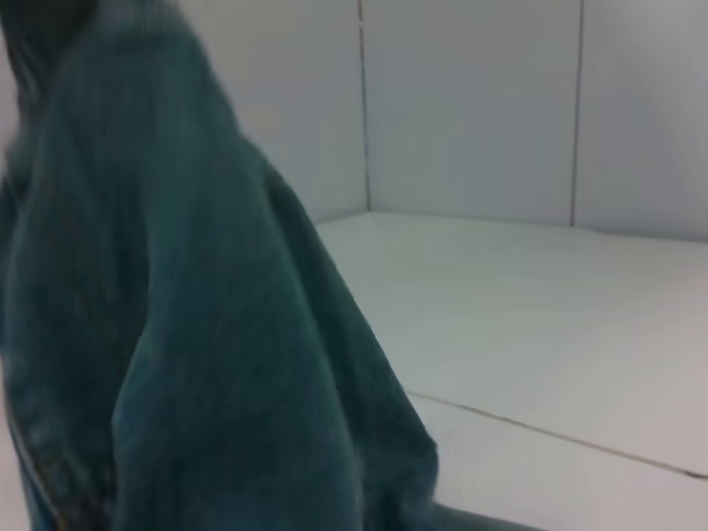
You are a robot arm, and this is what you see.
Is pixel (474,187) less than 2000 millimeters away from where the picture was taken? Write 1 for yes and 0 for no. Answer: 1
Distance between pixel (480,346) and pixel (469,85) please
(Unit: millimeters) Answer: 564
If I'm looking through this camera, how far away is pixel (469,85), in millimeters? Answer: 1015
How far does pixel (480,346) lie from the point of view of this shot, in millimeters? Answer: 570
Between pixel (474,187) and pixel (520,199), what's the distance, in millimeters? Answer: 78
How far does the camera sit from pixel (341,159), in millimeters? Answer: 1070
